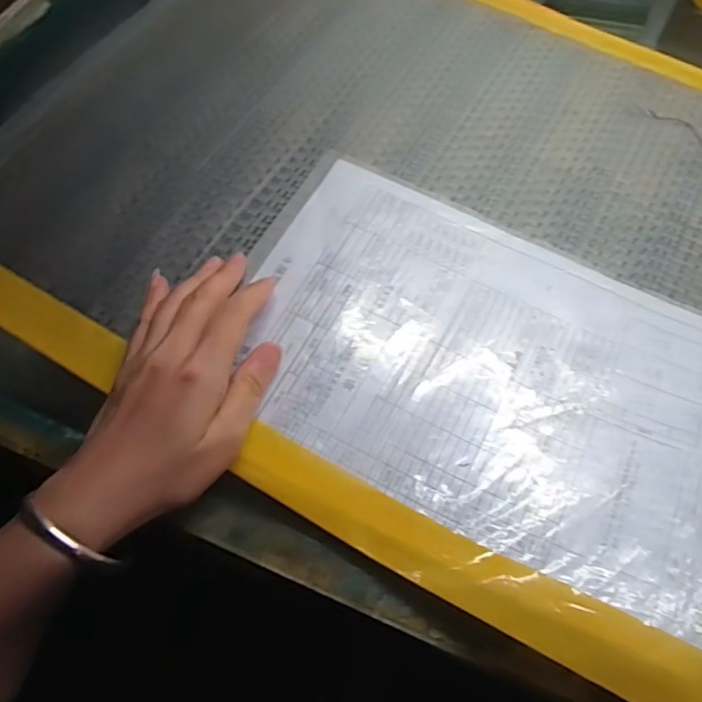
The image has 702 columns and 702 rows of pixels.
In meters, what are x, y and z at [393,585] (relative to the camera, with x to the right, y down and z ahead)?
(0.023, 0.123, 0.276)

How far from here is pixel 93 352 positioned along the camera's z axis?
1.083 feet

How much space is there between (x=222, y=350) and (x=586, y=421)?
20.6 centimetres

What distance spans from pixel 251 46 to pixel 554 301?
1.038ft

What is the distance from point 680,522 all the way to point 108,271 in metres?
0.359

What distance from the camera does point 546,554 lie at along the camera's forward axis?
25.7 cm

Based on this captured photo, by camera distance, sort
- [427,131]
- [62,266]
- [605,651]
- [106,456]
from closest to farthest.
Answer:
[605,651], [106,456], [62,266], [427,131]

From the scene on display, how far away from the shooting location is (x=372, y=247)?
0.354m

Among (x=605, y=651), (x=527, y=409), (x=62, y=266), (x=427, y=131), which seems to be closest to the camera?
(x=605, y=651)

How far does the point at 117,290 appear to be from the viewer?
1.147 feet

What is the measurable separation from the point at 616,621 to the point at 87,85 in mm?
502

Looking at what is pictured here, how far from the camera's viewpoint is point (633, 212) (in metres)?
0.368

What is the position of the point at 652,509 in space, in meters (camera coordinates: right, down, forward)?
(0.155, 0.082, 0.263)

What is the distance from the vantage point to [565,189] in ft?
1.237

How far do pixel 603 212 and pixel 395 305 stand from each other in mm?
166

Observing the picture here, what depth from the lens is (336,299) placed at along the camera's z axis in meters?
0.340

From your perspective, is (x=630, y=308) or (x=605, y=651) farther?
(x=630, y=308)

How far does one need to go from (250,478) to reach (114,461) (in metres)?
0.067

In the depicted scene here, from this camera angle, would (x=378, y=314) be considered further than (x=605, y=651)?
Yes

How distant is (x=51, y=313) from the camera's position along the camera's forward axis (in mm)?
341

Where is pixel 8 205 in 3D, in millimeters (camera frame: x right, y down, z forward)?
(-228, -96, 383)

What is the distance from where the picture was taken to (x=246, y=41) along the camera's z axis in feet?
1.470
